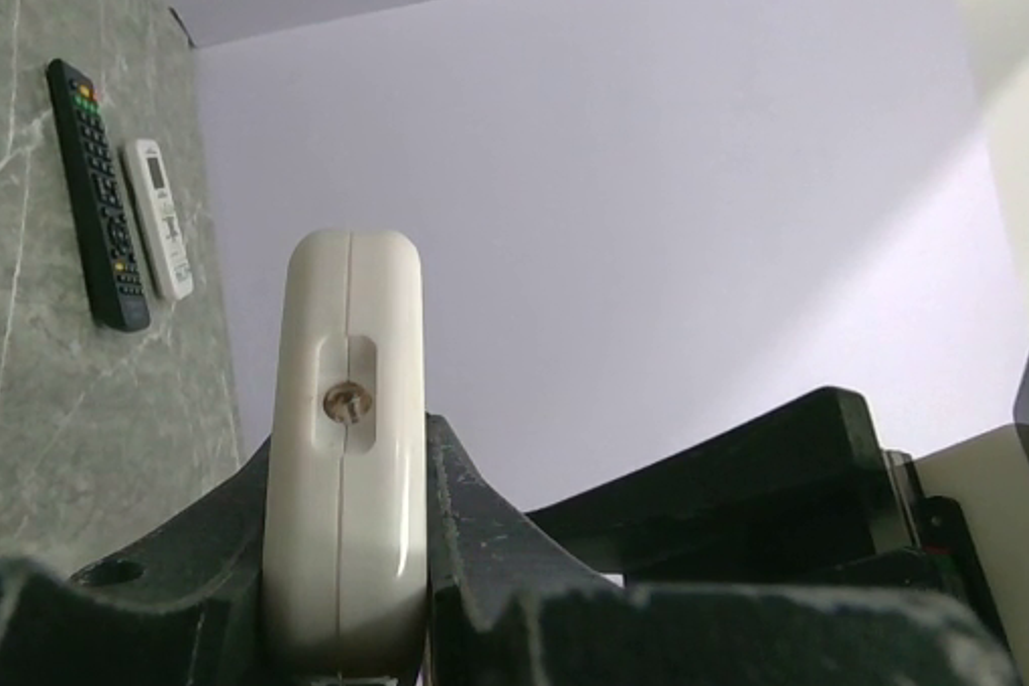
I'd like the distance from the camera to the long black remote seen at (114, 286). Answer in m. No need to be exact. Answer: Roughly 0.52 metres from the viewpoint.
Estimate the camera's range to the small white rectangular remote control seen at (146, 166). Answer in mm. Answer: Depth: 630 millimetres.
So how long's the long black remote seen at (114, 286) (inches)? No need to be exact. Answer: My estimate is 7 inches.
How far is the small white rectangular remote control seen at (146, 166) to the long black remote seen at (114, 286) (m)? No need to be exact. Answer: Approximately 0.15 metres.
